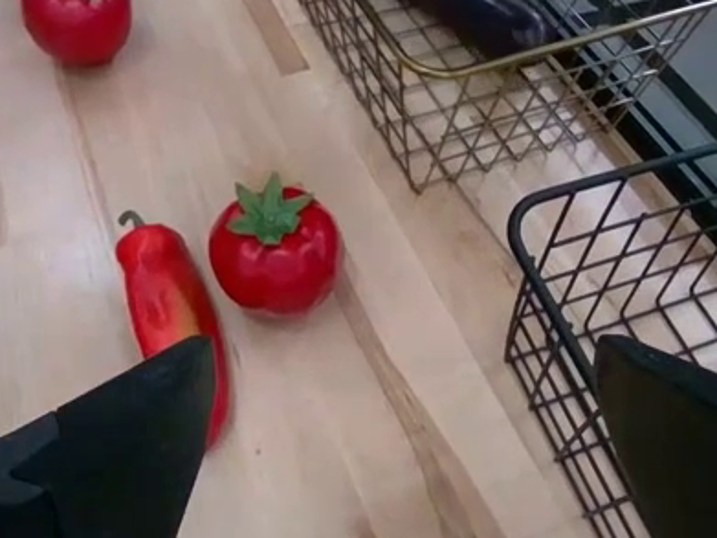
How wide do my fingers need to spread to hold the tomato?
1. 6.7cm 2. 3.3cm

1

